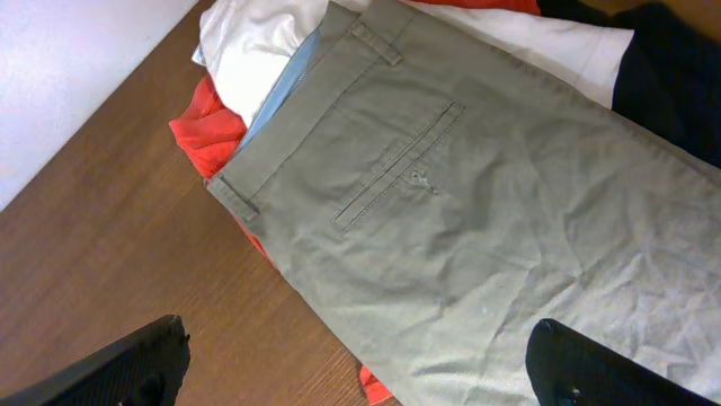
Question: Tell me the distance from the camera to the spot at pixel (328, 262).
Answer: 27.9 centimeters

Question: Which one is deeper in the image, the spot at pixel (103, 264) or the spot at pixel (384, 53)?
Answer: The spot at pixel (103, 264)

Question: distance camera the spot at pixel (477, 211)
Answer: 26.4 centimeters

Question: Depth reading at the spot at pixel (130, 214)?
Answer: 35.8 centimeters

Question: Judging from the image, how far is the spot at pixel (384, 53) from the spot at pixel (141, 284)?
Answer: 30.5 centimeters

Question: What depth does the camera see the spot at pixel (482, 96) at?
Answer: 28.0 centimeters

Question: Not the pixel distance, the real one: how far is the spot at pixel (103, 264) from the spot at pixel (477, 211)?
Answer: 35.0 centimeters

